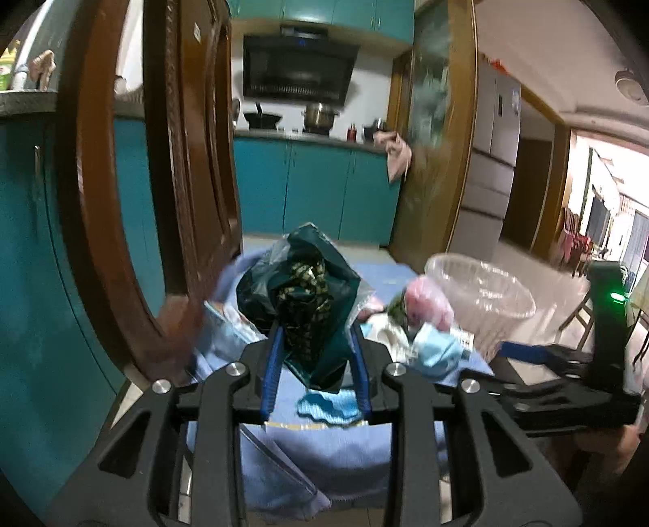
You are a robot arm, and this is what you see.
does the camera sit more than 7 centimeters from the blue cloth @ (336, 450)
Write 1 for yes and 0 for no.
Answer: 1
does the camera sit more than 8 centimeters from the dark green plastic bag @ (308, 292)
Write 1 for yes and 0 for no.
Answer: 1
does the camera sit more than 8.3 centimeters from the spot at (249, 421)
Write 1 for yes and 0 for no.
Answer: 0
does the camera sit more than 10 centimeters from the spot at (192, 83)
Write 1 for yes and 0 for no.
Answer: 1
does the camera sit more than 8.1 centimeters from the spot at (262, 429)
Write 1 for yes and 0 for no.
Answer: 1
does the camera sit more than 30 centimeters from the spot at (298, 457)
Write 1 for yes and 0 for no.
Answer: 0
